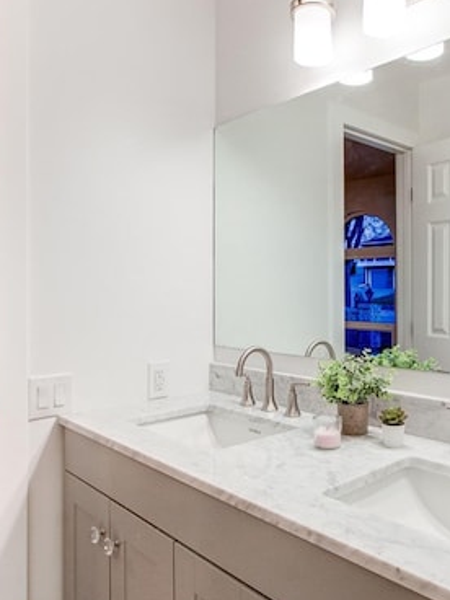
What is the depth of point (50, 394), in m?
1.464
